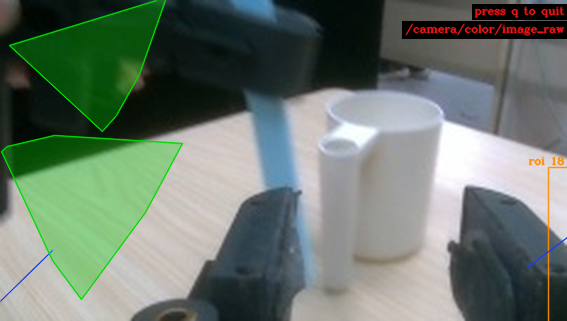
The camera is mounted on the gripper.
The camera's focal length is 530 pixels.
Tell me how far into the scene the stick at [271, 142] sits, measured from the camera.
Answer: The camera is 18 cm from the stick at [271, 142].
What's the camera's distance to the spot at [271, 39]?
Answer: Roughly 16 cm.
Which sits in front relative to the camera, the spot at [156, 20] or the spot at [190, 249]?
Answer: The spot at [156, 20] is nearer the lens.
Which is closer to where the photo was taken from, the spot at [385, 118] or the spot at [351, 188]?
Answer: The spot at [351, 188] is nearer the lens.
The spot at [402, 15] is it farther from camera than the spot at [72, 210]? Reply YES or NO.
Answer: YES.
